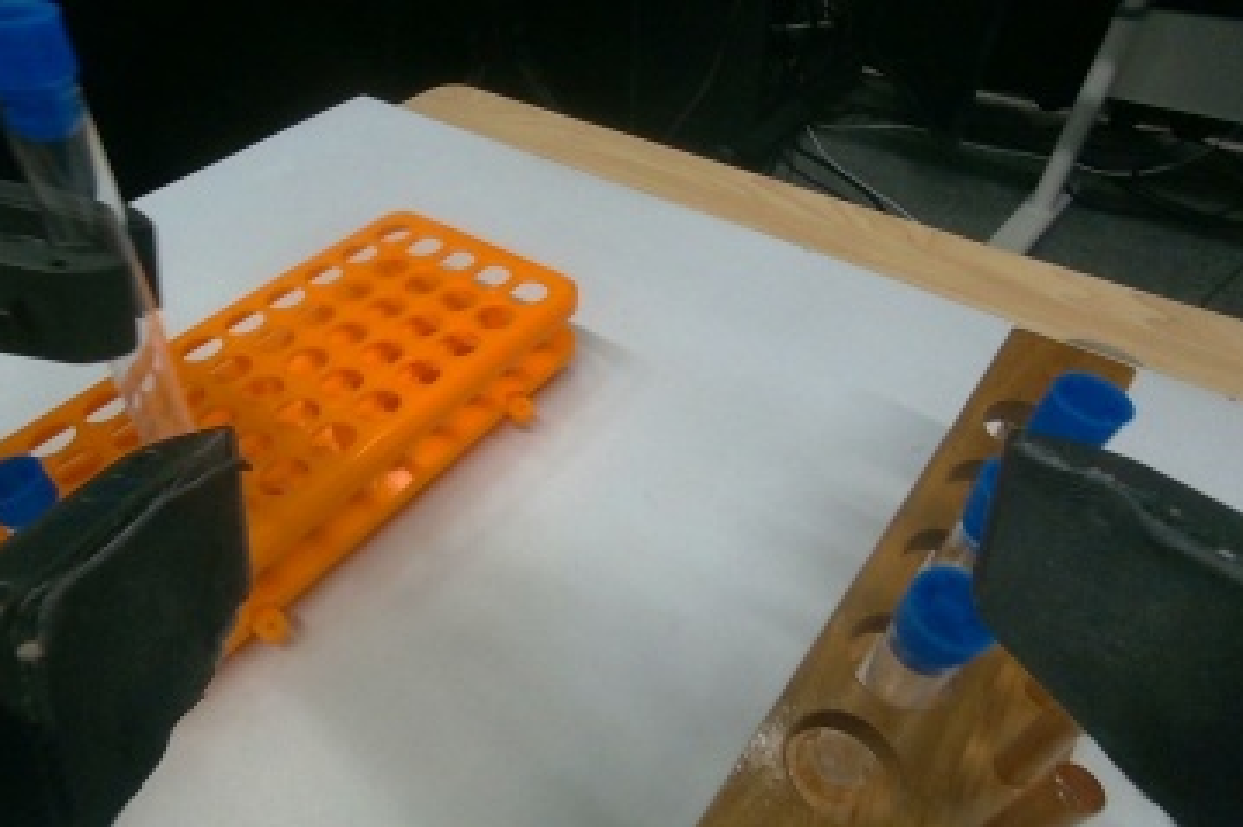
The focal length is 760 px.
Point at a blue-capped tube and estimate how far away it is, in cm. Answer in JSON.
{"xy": [39, 50], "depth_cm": 12.4}
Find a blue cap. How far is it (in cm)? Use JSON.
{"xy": [940, 631], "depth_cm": 13.4}
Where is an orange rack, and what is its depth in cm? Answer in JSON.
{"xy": [361, 368], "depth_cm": 30.6}
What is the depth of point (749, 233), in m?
0.444
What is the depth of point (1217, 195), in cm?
154.1
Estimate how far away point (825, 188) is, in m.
1.678
